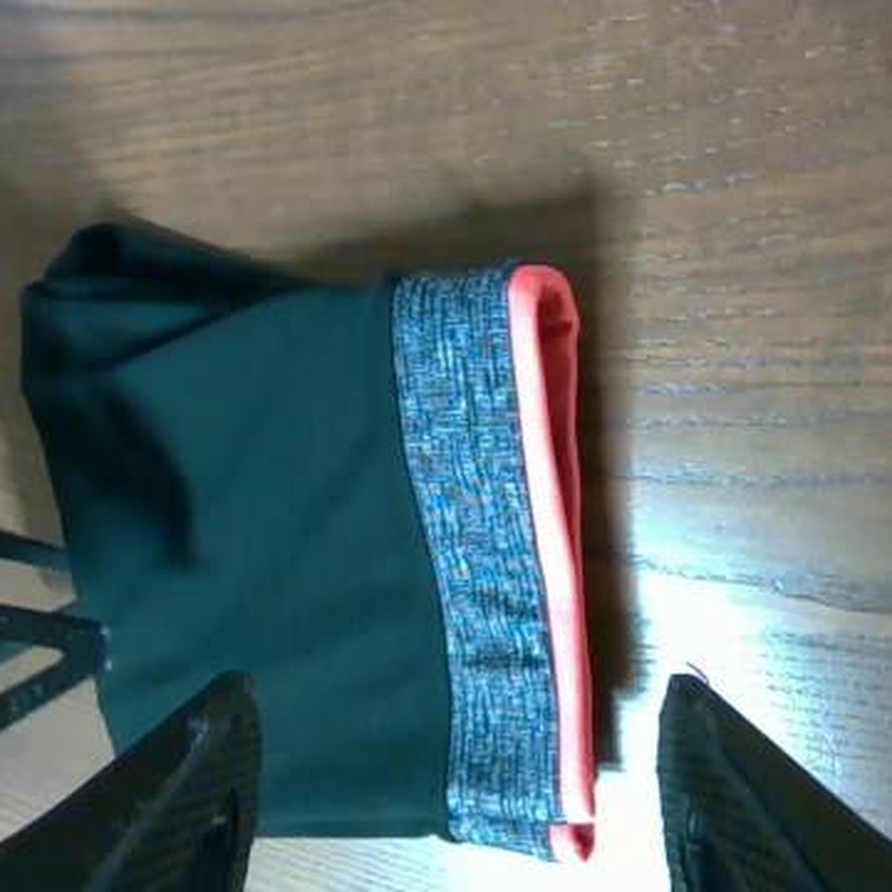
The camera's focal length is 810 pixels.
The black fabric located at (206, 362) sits 8.1 inches from the gripper's fingertips.
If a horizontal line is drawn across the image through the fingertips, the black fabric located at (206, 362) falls above it.
